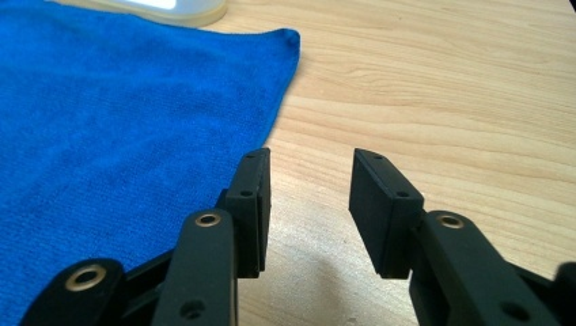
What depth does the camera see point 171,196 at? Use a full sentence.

The distance between the lens and point 171,196 is 14.2 centimetres.

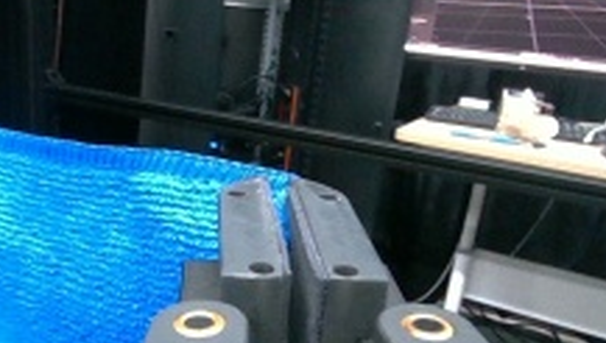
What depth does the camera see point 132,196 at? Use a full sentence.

The distance between the lens and point 132,196 is 13.9 centimetres.

